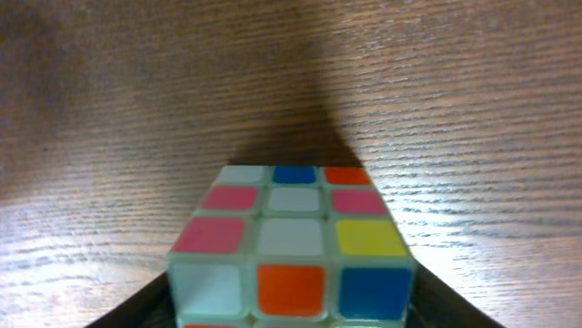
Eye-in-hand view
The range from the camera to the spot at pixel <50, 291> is 14.7 centimeters.
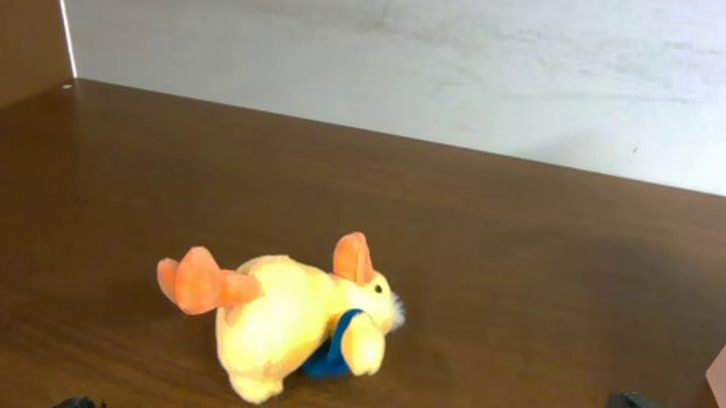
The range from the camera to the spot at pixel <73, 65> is 71.3 centimeters.
